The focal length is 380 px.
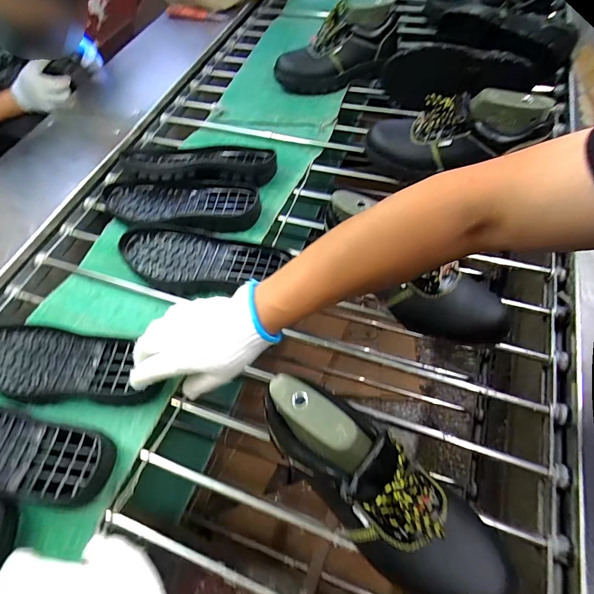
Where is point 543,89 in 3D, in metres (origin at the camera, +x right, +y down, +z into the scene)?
(0.510, -0.430, 0.794)

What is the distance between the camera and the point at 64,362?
1.730ft

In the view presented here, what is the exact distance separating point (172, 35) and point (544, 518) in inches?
51.16

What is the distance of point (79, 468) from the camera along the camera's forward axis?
0.439 metres

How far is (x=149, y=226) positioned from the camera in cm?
62.4

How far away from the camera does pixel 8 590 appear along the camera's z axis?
32.6cm

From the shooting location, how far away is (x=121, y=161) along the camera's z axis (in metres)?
0.695

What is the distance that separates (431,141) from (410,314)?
32.1 cm

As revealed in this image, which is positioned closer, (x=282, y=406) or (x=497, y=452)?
(x=282, y=406)

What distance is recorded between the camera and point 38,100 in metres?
0.892

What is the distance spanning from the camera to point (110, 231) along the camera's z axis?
0.669 meters

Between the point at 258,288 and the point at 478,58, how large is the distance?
2.279 ft

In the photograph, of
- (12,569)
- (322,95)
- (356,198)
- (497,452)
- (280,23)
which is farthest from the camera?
(280,23)

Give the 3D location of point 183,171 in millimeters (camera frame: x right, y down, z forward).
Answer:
(-196, -217, 660)

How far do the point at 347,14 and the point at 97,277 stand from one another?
2.391 feet

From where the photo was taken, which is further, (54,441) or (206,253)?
(206,253)

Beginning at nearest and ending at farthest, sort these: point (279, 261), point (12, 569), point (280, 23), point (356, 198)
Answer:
point (12, 569), point (356, 198), point (279, 261), point (280, 23)

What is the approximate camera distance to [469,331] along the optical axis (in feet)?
1.550

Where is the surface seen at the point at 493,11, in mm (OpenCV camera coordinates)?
(432, -627, 841)

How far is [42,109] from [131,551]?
0.990m

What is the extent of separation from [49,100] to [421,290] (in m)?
0.951

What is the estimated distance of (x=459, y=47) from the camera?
0.734m

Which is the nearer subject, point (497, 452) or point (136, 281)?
point (497, 452)
